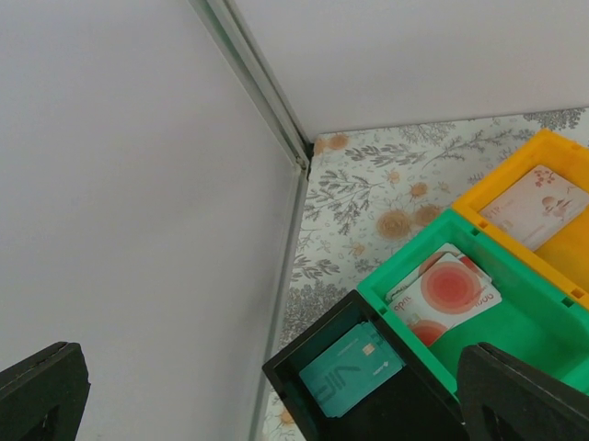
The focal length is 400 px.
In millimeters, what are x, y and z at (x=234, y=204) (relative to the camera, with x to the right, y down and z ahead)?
(-73, -19, 472)

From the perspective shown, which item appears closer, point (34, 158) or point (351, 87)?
point (34, 158)

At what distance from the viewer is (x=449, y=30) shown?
0.421 metres

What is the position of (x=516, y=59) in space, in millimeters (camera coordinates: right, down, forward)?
(236, -173, 439)

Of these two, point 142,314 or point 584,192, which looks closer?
point 142,314

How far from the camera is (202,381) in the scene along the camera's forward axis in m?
0.408

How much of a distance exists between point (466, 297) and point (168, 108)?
33.5 cm

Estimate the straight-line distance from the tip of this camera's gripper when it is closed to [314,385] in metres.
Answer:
0.351

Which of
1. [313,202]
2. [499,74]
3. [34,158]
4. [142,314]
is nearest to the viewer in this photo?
[34,158]

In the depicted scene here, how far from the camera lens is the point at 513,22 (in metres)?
0.401

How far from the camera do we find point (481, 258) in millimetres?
395

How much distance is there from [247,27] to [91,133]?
0.244 meters

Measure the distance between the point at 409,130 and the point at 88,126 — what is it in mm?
409

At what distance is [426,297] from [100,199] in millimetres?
311

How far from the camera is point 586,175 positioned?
1.277ft

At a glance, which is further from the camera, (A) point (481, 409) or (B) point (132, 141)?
(B) point (132, 141)

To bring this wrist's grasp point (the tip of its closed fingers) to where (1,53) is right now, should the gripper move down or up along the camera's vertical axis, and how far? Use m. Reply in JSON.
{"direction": "up", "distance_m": 0.135}

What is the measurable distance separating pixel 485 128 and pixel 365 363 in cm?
32.5

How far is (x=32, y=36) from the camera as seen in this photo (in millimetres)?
243

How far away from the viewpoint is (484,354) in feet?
0.283

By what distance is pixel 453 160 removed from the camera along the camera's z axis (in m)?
0.507

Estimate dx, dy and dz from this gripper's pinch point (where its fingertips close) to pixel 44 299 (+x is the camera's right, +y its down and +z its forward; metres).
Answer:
(-0.160, 0.019, 0.155)

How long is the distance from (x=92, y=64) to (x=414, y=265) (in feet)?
1.132

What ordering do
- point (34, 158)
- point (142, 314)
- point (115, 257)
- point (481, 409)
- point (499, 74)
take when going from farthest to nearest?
point (499, 74), point (142, 314), point (115, 257), point (34, 158), point (481, 409)

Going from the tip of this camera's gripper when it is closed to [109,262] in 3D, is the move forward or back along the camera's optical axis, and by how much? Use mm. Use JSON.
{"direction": "forward", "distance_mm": 205}

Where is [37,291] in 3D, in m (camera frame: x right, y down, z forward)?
(-0.167, 0.046, 0.245)

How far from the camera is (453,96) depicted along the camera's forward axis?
499mm
